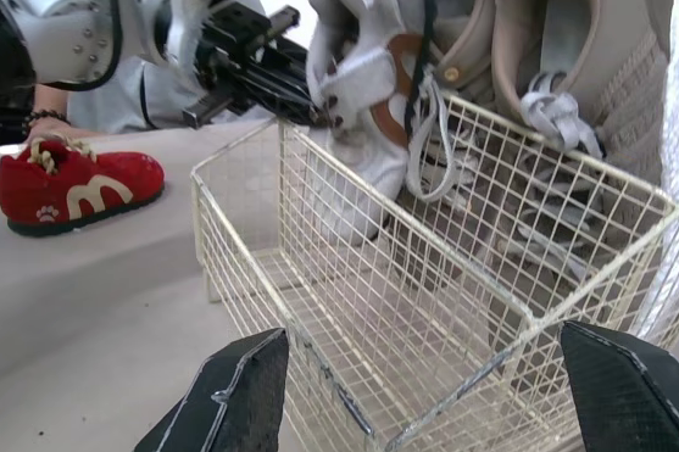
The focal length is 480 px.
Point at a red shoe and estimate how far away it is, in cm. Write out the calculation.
Pixel: (59, 189)
Endpoints: (66, 139), (91, 222)
Apparent size = √((91 − 66)² + (222 − 139)²) = 87 px
True size ≈ 7.7 cm
Distance = focal length × true size / apparent size = 480 × 7.7 / 87 = 42.5 cm
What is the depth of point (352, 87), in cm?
27.5
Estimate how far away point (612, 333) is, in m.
0.086
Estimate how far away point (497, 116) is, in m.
0.264
